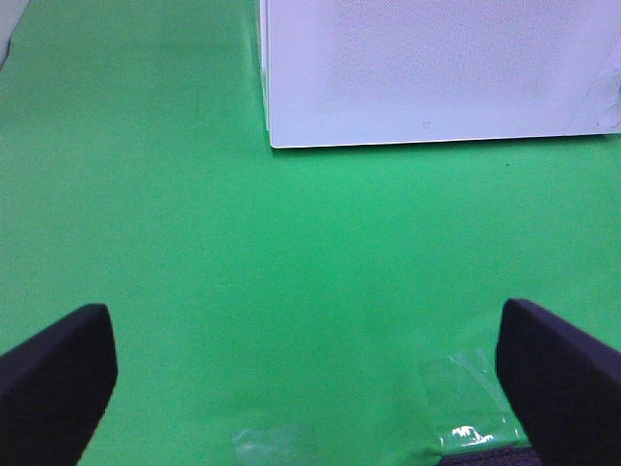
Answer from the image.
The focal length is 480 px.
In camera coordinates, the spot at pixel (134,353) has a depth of 392 millimeters.
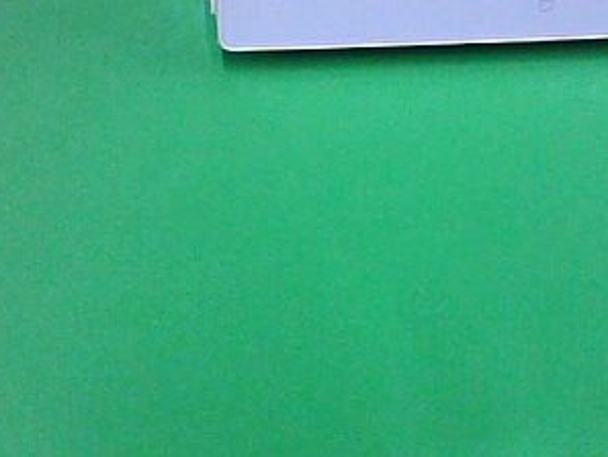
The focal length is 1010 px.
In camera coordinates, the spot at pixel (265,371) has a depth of 426 millimeters.
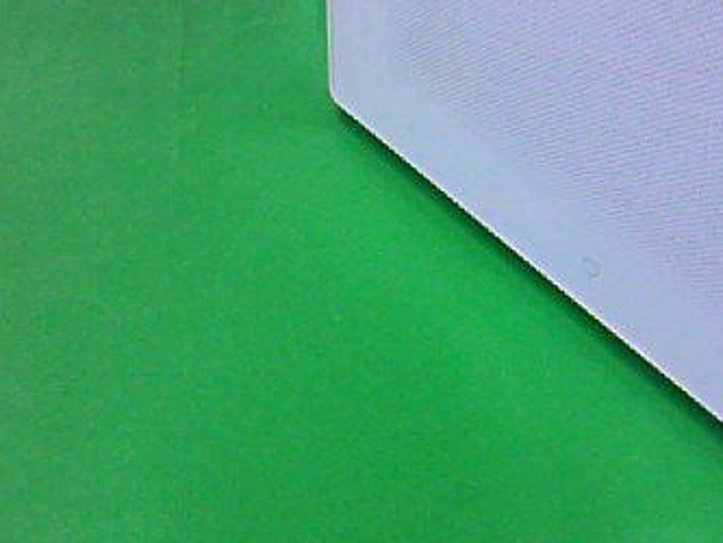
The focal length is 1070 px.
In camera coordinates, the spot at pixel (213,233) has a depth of 516 millimeters.
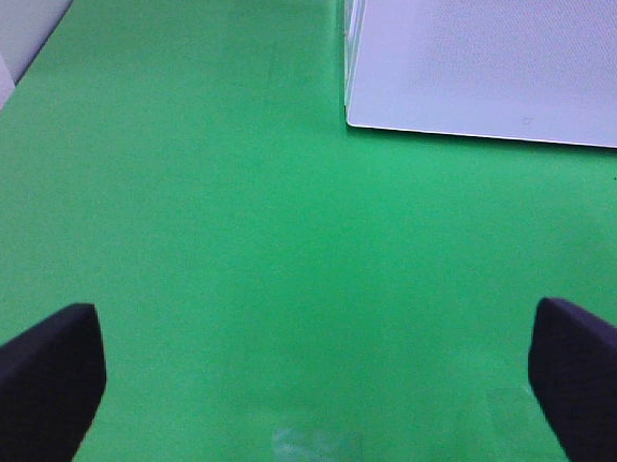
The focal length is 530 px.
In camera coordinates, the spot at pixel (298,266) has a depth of 439 millimeters.
